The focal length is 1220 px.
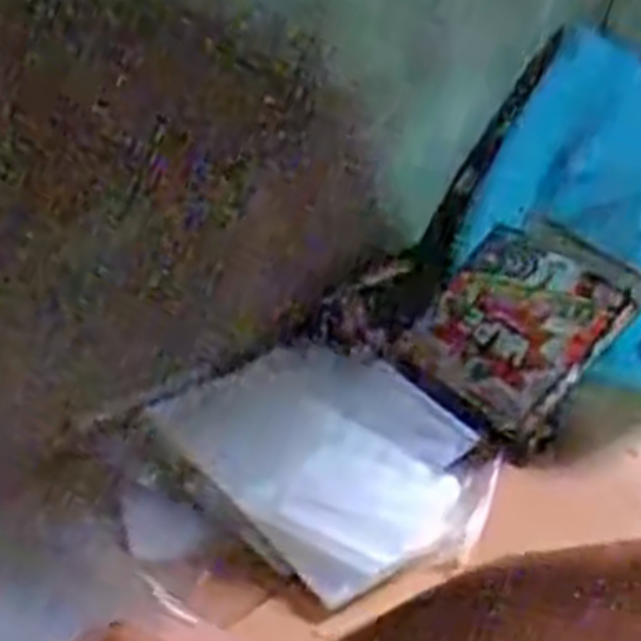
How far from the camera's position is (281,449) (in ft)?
2.732

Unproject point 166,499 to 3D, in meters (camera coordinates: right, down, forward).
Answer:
(-0.100, 0.117, 0.800)

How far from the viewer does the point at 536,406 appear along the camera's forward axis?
902 mm

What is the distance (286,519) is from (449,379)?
19.7 cm

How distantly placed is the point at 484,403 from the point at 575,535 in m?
0.124

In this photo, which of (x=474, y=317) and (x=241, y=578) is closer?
(x=241, y=578)

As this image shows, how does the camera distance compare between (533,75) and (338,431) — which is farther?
(533,75)

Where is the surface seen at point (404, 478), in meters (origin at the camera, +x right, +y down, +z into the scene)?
(0.058, 0.109, 0.836)

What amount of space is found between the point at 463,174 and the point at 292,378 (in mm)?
258

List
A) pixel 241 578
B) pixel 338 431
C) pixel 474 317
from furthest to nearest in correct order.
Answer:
1. pixel 474 317
2. pixel 338 431
3. pixel 241 578

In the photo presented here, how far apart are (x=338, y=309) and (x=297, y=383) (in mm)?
93

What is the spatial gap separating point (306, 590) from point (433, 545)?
88 mm

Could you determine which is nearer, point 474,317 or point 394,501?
point 394,501

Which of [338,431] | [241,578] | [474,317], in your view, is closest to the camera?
[241,578]

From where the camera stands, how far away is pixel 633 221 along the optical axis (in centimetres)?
96.2

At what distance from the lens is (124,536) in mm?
780

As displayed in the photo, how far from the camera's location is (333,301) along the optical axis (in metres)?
0.965

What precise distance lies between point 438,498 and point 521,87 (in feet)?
1.109

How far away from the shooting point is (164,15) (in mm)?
976

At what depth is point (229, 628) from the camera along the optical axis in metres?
0.763

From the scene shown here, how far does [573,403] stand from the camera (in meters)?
0.907

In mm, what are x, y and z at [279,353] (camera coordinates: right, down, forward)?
(-29, 24, 902)

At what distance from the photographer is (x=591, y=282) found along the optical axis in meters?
0.942
